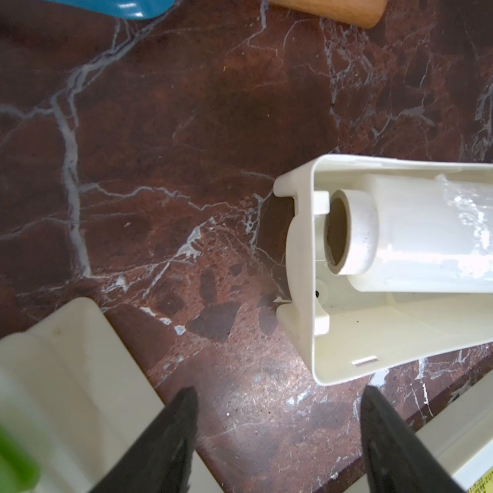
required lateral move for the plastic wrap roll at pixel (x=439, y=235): Right.
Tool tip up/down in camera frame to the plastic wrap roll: Up.
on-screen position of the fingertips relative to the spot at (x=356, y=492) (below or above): Above.
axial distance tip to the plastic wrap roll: 4.3 centimeters.
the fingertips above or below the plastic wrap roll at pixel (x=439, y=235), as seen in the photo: Below.
